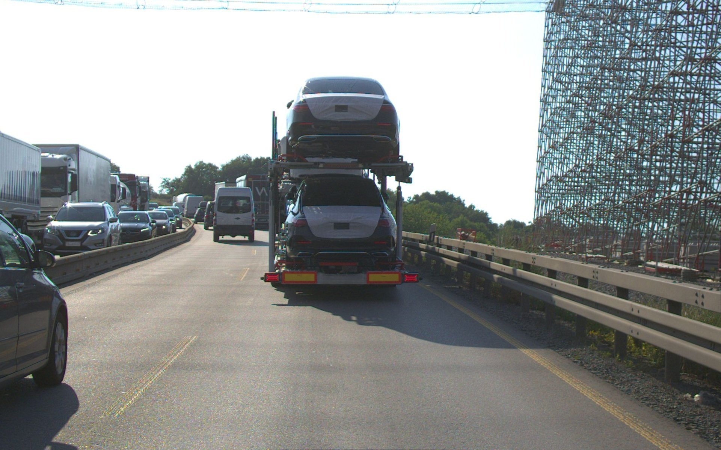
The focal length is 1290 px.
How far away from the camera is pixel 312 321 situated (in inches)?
681

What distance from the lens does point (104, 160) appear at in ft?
184

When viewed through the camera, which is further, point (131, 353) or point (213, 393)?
point (131, 353)

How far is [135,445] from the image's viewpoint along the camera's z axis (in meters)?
8.23

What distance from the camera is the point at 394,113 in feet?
67.0

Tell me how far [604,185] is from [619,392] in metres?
49.2

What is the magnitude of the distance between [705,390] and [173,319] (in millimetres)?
8436

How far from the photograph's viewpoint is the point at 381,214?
67.6ft

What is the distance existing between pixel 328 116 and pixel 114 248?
39.4 feet

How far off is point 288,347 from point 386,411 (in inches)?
176

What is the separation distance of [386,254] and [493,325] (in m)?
3.98

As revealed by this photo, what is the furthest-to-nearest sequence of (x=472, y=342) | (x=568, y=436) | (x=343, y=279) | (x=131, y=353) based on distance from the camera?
(x=343, y=279)
(x=472, y=342)
(x=131, y=353)
(x=568, y=436)

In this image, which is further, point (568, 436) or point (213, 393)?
point (213, 393)

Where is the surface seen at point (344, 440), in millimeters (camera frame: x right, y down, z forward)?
(-90, 1442, 8478)

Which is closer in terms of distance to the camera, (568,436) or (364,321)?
(568,436)

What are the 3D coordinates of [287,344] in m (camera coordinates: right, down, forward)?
(-0.79, 1.40, 14.52)

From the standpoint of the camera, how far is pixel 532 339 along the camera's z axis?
1513cm

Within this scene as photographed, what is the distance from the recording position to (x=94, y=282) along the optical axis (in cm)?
2535

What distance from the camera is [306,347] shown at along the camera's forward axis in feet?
46.3

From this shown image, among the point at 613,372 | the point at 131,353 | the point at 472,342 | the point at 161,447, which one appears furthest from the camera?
the point at 472,342

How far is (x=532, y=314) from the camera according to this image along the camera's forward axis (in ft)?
62.3

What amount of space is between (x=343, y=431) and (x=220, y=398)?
5.74 ft

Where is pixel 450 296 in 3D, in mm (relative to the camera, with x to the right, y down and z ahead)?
(1614, 1316, 22541)
